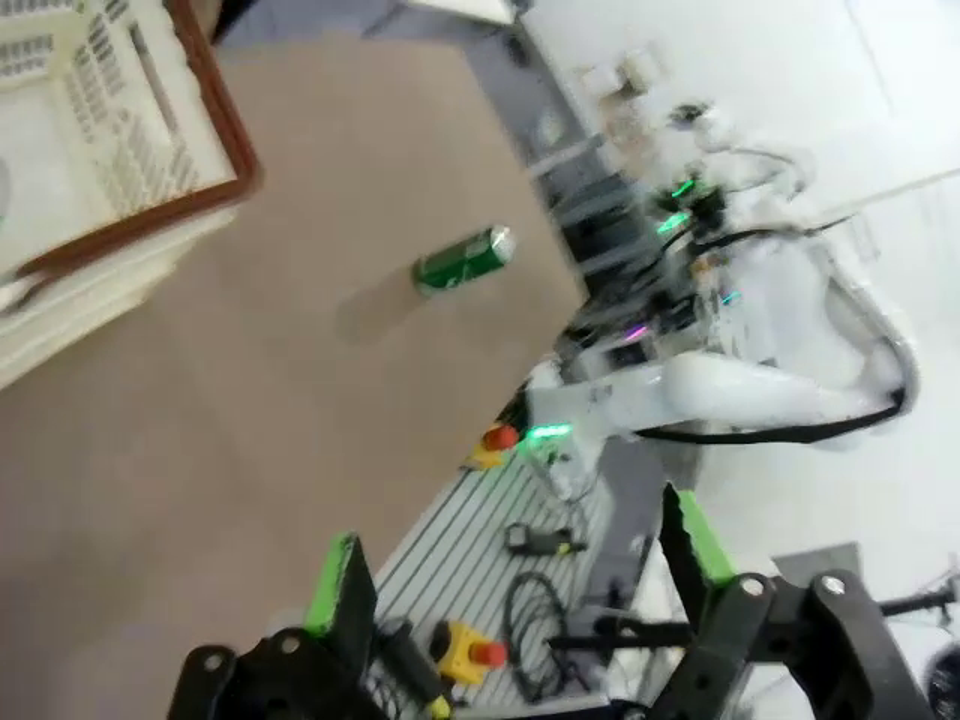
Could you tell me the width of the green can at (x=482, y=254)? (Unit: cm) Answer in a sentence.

The true width of the green can at (x=482, y=254) is 4.6 cm.

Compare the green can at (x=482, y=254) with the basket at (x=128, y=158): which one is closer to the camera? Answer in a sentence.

Measured from the camera, the closer of the green can at (x=482, y=254) and the basket at (x=128, y=158) is the basket.

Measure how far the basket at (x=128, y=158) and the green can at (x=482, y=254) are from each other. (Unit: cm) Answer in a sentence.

Taking depth into account, the basket at (x=128, y=158) and the green can at (x=482, y=254) are 40.1 cm apart.

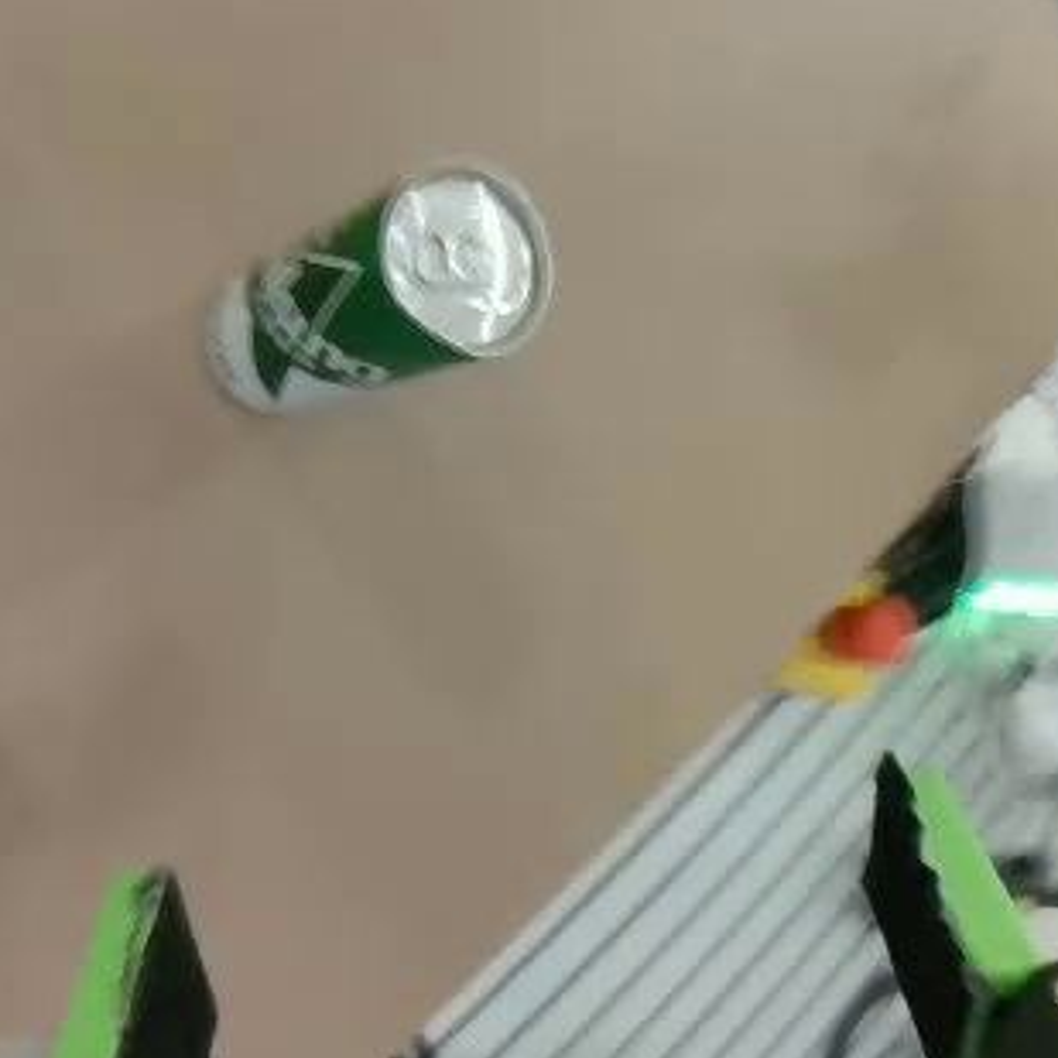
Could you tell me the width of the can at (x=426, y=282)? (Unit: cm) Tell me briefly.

The true width of the can at (x=426, y=282) is 4.6 cm.

